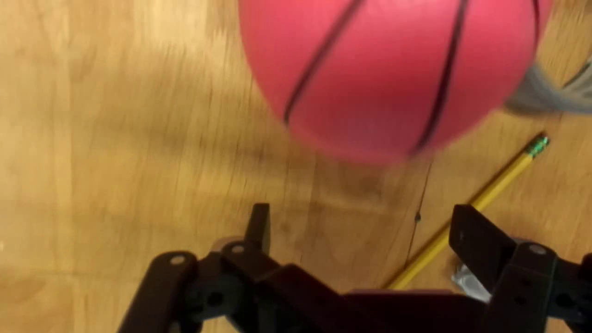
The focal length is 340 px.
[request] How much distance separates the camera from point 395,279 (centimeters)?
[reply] Maybe 24.8 centimeters.
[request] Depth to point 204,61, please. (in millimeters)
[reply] 207 millimeters.
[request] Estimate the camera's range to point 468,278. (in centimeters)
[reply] I'd estimate 24.1 centimeters.
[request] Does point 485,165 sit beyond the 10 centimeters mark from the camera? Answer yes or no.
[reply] yes
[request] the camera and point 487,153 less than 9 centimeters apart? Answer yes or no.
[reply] no
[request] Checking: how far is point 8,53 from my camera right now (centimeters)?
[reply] Somewhere near 20.2 centimeters.
